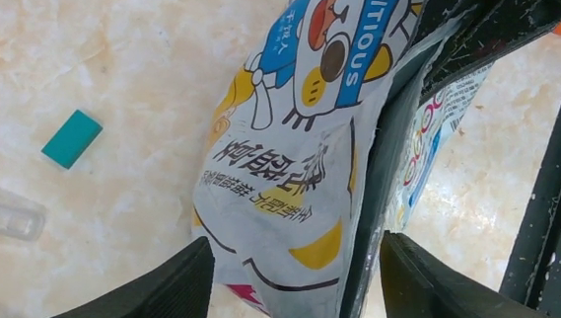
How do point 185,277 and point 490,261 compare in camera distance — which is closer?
point 185,277

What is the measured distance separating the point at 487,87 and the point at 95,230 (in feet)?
1.370

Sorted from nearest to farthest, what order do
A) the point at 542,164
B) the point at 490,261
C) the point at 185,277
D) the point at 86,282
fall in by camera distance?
the point at 185,277 < the point at 86,282 < the point at 490,261 < the point at 542,164

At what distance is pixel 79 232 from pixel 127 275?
58mm

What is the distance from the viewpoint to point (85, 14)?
43.9cm

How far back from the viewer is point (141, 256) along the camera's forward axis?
38.4cm

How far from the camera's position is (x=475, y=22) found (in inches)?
5.33

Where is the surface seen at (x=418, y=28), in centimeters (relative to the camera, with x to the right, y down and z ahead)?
(4.8, -4.5, 14.8)

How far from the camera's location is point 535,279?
0.404 meters

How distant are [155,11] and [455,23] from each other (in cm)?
37.1

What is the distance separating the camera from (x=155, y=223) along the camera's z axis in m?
0.392

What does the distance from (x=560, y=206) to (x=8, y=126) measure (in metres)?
0.548

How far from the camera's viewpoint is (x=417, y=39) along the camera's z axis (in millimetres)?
149

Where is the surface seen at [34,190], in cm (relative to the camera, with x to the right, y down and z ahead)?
(-22.2, 2.8, 39.3)

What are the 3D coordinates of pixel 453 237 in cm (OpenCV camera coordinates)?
(17.0, 7.7, 40.6)

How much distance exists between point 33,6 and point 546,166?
0.547 m

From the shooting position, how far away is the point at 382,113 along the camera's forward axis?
0.484ft

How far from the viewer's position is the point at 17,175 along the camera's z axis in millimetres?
395

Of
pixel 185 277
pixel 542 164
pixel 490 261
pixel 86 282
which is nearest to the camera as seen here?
pixel 185 277

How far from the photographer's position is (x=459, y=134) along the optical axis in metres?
0.434

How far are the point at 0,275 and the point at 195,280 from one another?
1.129ft

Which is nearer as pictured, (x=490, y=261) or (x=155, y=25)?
(x=490, y=261)

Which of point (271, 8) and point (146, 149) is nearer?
point (146, 149)
